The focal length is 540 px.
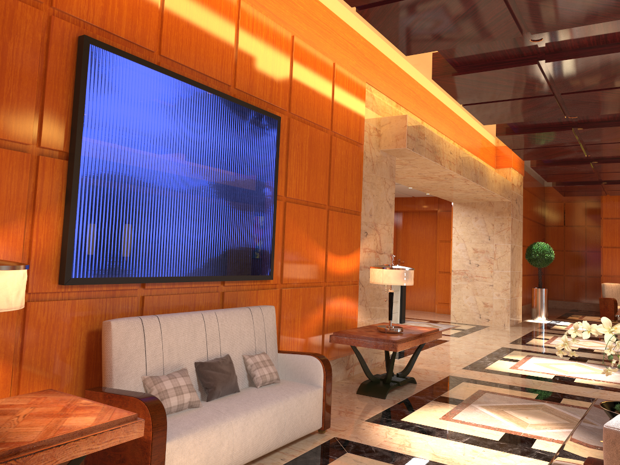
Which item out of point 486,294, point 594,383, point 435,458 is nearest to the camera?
point 435,458

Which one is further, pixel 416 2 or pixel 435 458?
pixel 416 2

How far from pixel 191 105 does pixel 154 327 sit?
5.21 ft

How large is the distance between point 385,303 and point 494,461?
10.9ft

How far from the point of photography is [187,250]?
382 cm

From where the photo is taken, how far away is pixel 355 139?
6.16 meters

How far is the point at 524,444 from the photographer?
13.3 feet

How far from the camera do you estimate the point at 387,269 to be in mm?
5367

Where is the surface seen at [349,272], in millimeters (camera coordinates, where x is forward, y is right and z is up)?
(6026, 445, -693)

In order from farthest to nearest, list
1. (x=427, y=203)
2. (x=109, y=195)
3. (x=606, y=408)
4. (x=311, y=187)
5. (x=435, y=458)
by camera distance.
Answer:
1. (x=427, y=203)
2. (x=311, y=187)
3. (x=435, y=458)
4. (x=109, y=195)
5. (x=606, y=408)

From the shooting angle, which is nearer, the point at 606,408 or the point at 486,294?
the point at 606,408

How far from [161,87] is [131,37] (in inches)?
14.4

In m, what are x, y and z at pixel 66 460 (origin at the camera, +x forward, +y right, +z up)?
(2.12, -0.96, -0.98)

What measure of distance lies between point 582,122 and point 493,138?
179 inches

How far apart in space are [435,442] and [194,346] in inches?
77.0

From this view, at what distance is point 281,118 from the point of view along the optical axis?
16.1ft

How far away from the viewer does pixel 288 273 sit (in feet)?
16.4

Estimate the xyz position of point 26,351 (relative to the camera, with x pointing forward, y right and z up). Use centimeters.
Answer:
(288, -152, -75)

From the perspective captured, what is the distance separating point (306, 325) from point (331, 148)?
1867mm

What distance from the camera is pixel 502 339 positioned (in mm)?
9683

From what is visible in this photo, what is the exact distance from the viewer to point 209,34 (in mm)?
4113

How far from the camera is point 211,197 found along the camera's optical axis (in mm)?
4036

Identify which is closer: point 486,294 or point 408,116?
point 408,116
